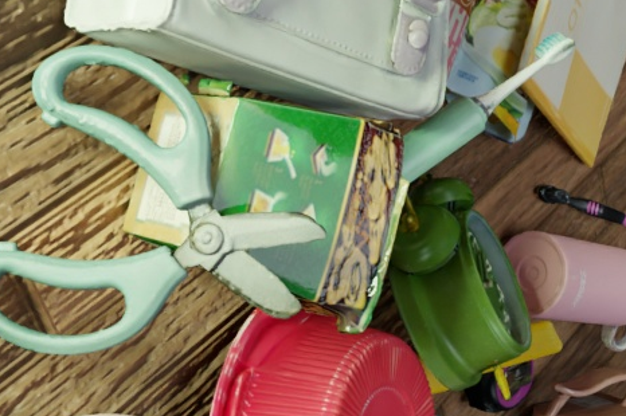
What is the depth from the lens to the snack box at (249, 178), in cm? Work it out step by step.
Edges: (134, 178), (391, 250)
Physical size across the view ≈ 14.2 cm
Size in pixels = √((391 - 134)² + (250 - 178)²) = 267 px
Focal length ≈ 1230 px
Depth = focal length × physical size / size in pixels = 1230 × 14.2 / 267 = 65.4 cm
